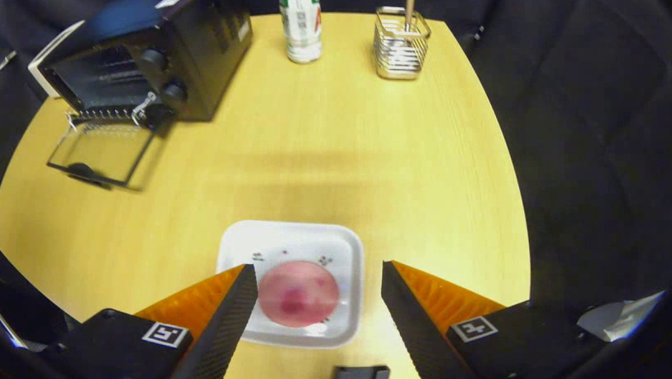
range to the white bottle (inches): 12.8
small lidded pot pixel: Small lidded pot not visible.
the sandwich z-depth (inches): No sandwich visible.
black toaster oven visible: Yes.
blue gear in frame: No.
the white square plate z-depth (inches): 11.3
